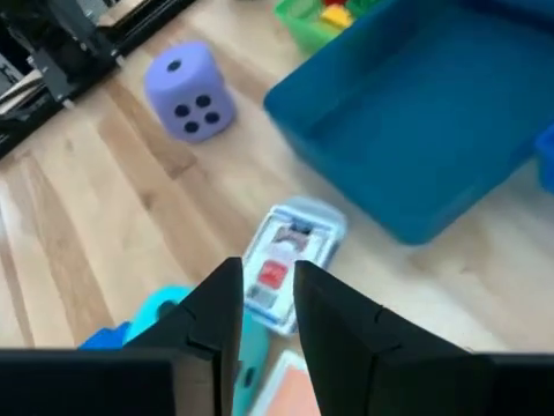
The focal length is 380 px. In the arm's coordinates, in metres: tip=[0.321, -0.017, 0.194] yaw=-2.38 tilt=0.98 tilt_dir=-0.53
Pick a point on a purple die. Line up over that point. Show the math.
Purple die: at (188, 96)
Spot straight below the gripper: (355, 377)
Gap right in the picture ≈ -0.116 m
Gap up in the picture ≈ 0.265 m
Picture right, in the arm's axes = (cos(yaw), sin(yaw)) = (cos(-2.38), sin(-2.38)) = (-0.724, -0.690)
Picture up, in the arm's axes = (-sin(yaw), cos(yaw)) = (0.690, -0.724)
Move = gap right * picture right + gap up * picture up = -0.116 * (-0.724, -0.690) + 0.265 * (0.690, -0.724) = (0.267, -0.112) m
Goal = tip + move = (0.321, -0.017) + (0.267, -0.112) = (0.588, -0.129) m
Length of the move = sqrt(0.267^2 + (-0.112)^2) = 0.290 m
Lined up already (within 0.02 m)? 0.290 >= 0.02, so no
